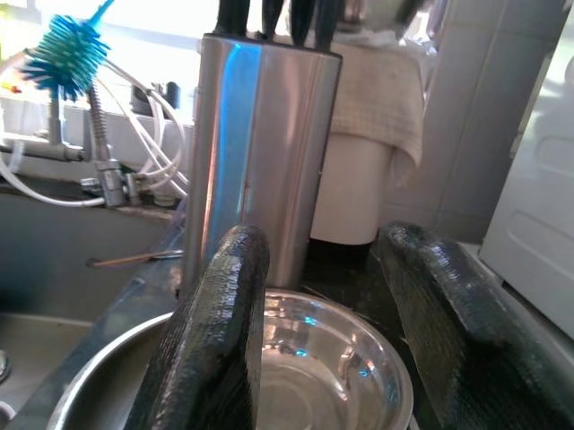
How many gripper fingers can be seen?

Two

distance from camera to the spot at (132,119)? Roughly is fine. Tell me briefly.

Estimated at 50 centimetres.

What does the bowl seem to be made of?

Shiny metal

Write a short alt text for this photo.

A gripper's two dark fingers reach toward a bowl and a knife holder beside a kitchen sink.

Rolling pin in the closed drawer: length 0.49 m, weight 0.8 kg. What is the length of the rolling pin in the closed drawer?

The rolling pin in the closed drawer is 0.49 m long.

